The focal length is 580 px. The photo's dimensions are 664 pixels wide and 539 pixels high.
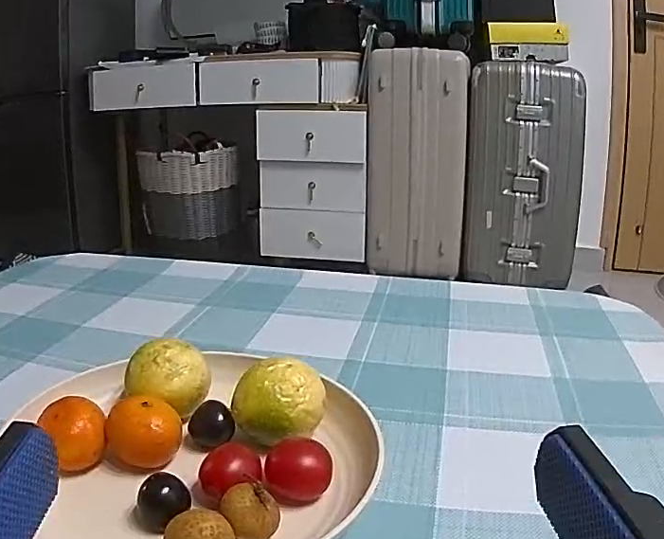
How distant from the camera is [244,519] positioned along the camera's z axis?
0.23m

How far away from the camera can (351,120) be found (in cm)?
178.8

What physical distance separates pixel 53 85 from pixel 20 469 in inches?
85.96

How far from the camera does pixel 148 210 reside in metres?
2.00

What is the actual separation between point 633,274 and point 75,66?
2.34 m

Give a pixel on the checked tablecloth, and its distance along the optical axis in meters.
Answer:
(460,373), 0.408 meters

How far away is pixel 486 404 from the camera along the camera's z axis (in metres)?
0.37

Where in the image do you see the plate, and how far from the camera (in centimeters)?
(365, 450), 29.0 centimeters

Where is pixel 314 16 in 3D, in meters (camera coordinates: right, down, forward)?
(-0.050, -0.820, 1.763)

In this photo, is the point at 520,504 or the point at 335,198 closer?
the point at 520,504

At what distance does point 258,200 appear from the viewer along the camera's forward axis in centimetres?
199.4

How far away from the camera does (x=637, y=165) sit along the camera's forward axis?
7.031 feet

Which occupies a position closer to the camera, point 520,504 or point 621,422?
point 520,504

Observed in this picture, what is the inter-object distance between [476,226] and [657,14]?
1274 millimetres

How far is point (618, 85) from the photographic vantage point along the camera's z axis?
6.765ft

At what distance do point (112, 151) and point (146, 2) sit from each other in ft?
2.30

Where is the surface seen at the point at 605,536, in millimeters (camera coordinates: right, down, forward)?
(45, 43, 80)

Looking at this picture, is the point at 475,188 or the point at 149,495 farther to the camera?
the point at 475,188

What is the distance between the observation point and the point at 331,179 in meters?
1.87
